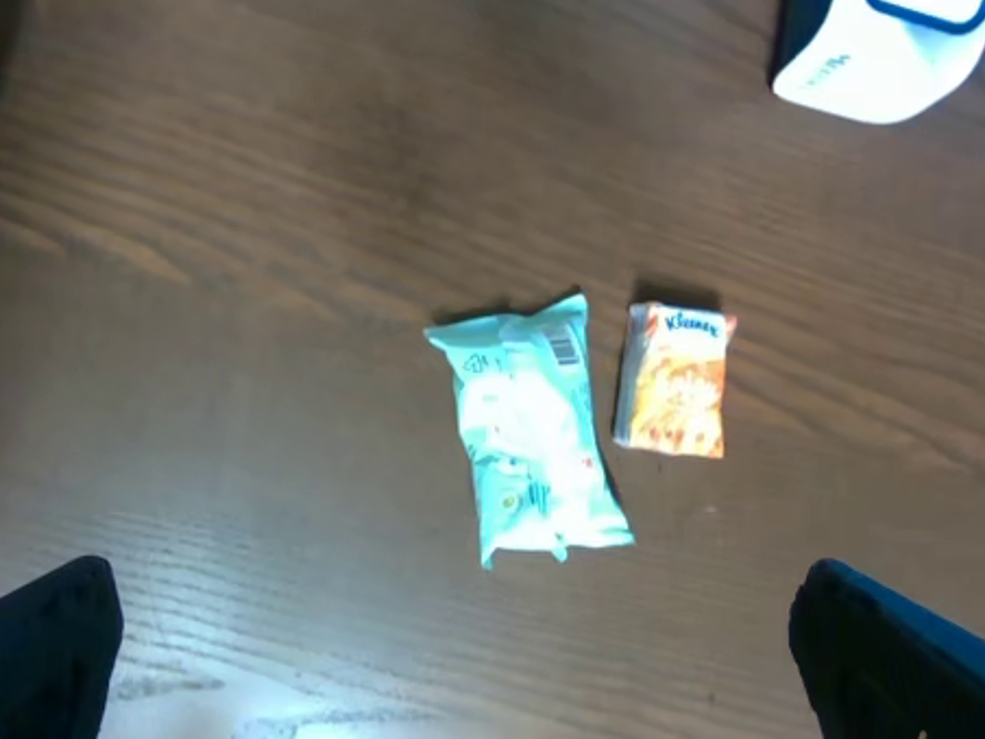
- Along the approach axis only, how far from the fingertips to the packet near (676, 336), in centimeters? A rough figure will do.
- 24 centimeters
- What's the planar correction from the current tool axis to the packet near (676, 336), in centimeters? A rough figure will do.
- Right by 11 centimeters, then down by 8 centimeters
